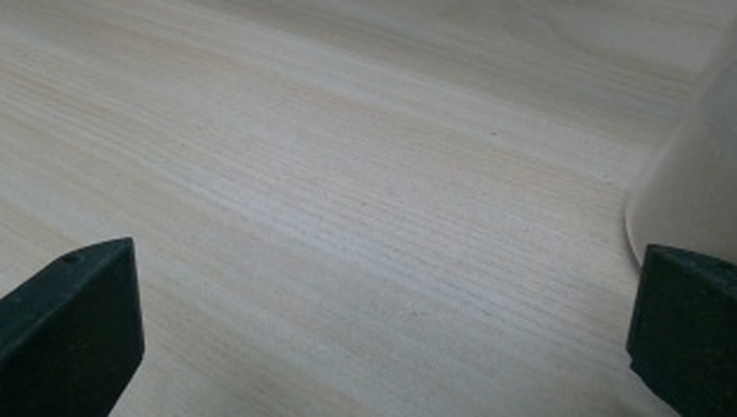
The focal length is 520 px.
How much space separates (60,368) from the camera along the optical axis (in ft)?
0.20

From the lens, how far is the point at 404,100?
160 millimetres

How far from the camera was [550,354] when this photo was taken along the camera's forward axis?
0.11m

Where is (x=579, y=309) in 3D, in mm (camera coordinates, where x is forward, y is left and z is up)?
(117, -47, -23)

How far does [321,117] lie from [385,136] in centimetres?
2.1

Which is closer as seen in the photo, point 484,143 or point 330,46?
point 484,143

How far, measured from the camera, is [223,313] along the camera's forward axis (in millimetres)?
120

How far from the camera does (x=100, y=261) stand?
0.231 feet

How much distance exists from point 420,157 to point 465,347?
0.06 meters

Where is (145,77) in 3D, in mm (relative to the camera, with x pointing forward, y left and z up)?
(174, 77, 45)

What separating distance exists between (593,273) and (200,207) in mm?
101

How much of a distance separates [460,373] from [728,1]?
0.16 meters

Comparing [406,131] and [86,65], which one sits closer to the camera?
[406,131]

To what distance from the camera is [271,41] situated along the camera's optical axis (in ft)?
0.60

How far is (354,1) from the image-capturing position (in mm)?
193

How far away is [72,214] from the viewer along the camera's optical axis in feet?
0.46

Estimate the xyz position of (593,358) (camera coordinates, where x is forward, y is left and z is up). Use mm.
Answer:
(110, -47, -32)

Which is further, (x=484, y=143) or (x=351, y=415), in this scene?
(x=484, y=143)

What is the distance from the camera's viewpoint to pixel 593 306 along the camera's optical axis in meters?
0.12

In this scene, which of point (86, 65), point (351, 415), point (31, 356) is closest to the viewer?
point (31, 356)

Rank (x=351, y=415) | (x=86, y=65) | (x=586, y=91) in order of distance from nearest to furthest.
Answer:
(x=351, y=415)
(x=586, y=91)
(x=86, y=65)

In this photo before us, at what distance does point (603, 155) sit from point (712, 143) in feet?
0.17

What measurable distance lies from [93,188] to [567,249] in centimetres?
13.0
